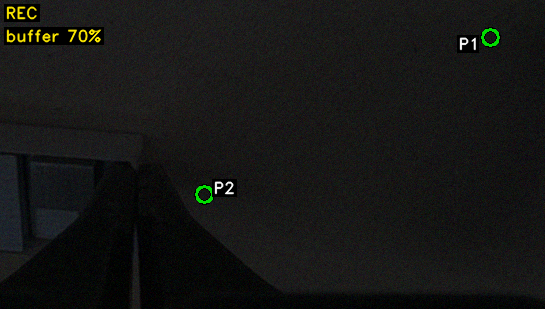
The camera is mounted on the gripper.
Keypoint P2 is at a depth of 0.16 m.
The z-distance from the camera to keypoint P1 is 0.14 m.
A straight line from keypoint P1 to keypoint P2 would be 0.07 m long.
